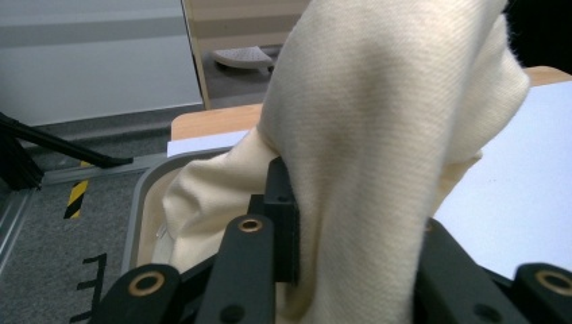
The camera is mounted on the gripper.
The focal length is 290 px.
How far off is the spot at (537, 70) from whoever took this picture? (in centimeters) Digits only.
58.7
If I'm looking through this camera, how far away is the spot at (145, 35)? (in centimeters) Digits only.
119.6
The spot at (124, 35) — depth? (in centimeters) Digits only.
117.3
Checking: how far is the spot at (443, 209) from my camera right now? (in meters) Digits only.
0.313
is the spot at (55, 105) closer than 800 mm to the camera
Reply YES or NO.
NO
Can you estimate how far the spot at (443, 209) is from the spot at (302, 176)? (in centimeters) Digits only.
28.9
